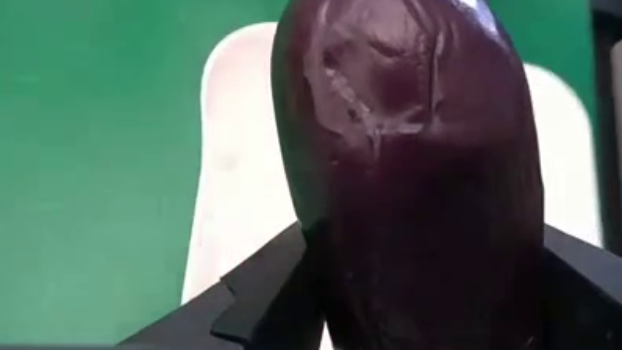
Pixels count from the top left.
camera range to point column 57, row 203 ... 22 cm
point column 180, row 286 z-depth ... 22 cm
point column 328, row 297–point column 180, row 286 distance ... 15 cm
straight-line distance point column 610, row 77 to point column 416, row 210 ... 30 cm
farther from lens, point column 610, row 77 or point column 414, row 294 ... point column 610, row 77
